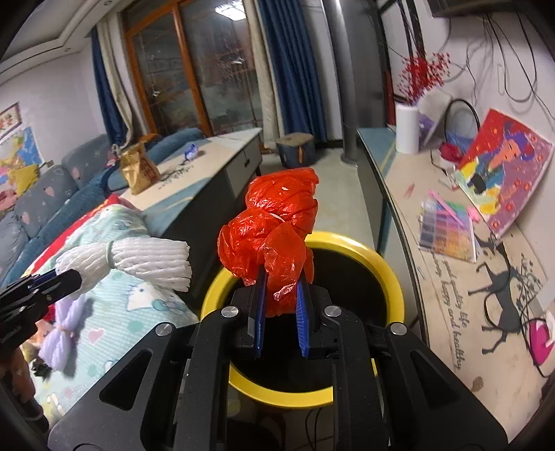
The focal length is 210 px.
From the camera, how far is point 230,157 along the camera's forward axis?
3.478 feet

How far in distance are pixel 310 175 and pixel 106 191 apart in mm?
2355

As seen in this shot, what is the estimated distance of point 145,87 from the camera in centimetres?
197.2

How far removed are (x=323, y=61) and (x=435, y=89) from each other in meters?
1.223

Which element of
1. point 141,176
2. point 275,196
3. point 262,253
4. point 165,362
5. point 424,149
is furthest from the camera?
point 141,176

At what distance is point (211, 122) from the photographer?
227.4cm

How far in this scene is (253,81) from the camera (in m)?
1.907

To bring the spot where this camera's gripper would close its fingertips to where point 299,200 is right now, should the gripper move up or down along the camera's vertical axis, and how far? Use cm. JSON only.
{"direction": "up", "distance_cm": 5.0}

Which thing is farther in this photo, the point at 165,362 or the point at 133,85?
the point at 133,85

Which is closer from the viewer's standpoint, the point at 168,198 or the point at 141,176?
the point at 168,198

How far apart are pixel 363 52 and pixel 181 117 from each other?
2162 millimetres

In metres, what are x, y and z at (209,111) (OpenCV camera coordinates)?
(-0.797, -1.288, 2.184)

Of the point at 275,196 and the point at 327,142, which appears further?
the point at 327,142

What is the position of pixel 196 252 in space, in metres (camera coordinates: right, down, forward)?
(-0.327, 0.127, 0.820)

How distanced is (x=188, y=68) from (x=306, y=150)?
5.400ft

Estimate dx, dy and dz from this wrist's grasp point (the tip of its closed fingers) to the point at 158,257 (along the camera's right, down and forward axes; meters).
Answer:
(-0.091, -0.009, 0.014)

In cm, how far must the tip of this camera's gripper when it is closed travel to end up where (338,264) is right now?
23.4

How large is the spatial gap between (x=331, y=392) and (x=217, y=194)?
3.053ft

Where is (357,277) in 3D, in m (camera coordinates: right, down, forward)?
(0.127, 0.090, 0.317)

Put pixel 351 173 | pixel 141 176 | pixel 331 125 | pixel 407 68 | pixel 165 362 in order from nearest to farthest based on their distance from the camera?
pixel 165 362
pixel 407 68
pixel 141 176
pixel 351 173
pixel 331 125

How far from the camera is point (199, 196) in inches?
32.18

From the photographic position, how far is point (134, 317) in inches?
8.06

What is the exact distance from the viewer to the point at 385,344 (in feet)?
0.200

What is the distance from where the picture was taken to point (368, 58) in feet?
3.611

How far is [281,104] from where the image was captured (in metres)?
1.688

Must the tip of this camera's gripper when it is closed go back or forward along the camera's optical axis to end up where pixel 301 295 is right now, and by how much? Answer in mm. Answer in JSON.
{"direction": "back", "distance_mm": 39}

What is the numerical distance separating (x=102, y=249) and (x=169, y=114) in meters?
2.801
